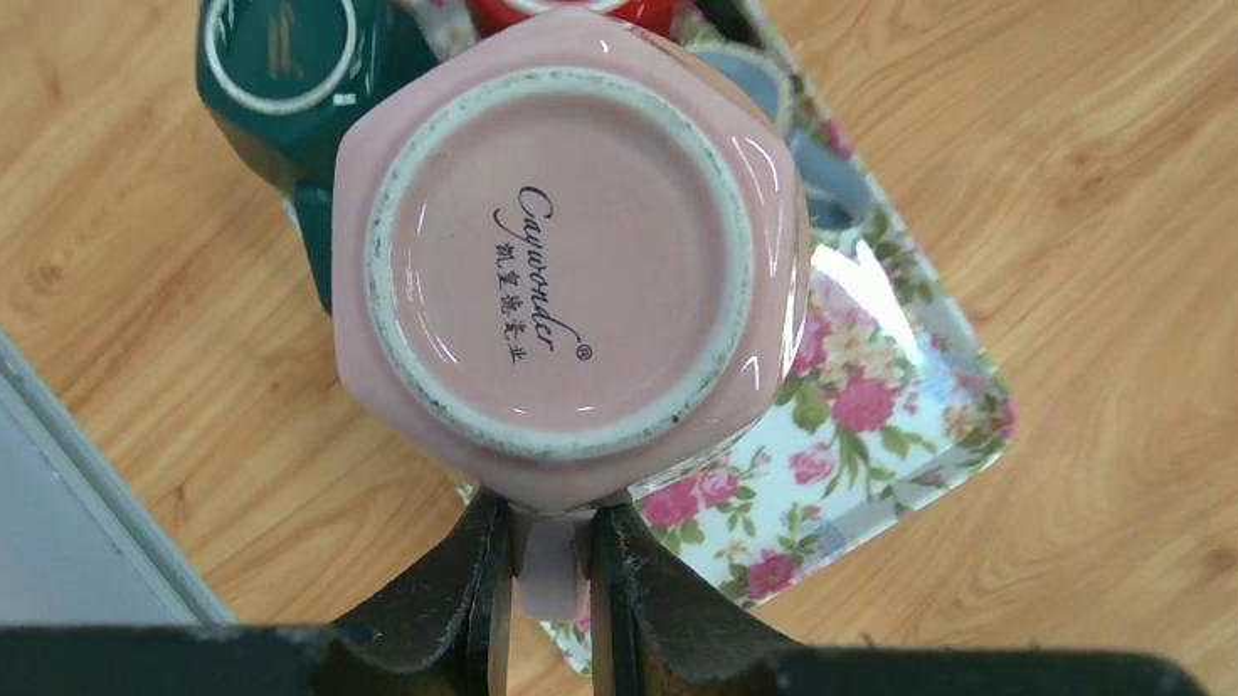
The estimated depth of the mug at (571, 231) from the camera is 88 mm.
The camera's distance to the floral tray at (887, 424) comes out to 308 mm.
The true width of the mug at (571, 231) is 60 mm.
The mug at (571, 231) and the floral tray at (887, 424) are 261 mm apart.
